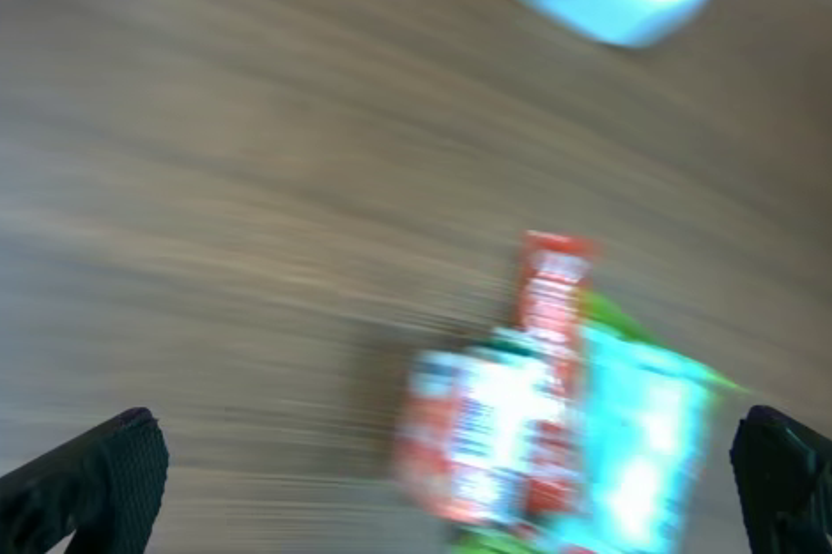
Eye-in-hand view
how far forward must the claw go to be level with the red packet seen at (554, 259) 24.2 centimeters.
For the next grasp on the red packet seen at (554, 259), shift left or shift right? Right.
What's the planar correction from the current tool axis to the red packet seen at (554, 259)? 6.2 centimeters to the right; 9.6 centimeters down.
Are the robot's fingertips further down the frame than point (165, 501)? No.
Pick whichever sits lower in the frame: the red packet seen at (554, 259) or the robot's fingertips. The robot's fingertips.
